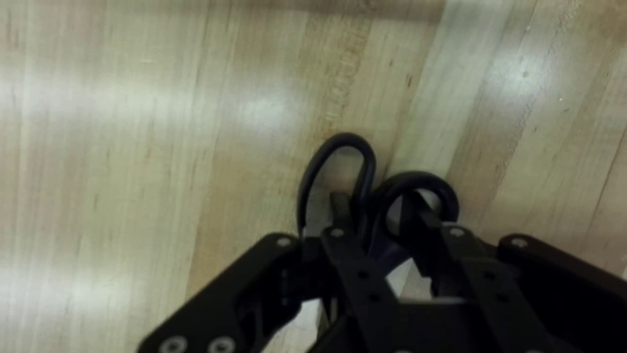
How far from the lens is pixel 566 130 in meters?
0.162

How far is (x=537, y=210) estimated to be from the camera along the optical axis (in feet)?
0.567

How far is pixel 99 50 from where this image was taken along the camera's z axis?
150 mm

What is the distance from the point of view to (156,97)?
0.511 ft

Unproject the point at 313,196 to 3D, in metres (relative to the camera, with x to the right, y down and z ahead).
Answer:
(0.000, 0.009, 0.168)

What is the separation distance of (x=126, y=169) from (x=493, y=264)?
0.153 meters

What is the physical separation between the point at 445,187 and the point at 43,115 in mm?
181

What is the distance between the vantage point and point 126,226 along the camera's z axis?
17.2 centimetres

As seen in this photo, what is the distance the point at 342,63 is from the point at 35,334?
0.208m

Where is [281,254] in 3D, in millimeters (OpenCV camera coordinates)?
(-10, 24, 111)

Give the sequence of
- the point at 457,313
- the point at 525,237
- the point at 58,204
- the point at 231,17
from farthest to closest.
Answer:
1. the point at 58,204
2. the point at 231,17
3. the point at 525,237
4. the point at 457,313

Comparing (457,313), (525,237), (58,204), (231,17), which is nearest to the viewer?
(457,313)

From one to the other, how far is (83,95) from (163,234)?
7.1 cm

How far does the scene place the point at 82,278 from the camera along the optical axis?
7.06 inches

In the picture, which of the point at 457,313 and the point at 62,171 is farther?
the point at 62,171

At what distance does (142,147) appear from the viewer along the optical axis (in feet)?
0.530

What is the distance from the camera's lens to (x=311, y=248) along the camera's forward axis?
12.4cm

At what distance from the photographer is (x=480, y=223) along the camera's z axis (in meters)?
0.174

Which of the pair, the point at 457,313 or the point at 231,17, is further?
the point at 231,17

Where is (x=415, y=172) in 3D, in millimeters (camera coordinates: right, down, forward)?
(46, -2, 165)

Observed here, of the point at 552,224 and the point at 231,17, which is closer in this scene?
the point at 231,17

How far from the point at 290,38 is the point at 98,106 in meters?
0.088

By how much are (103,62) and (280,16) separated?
7.7cm
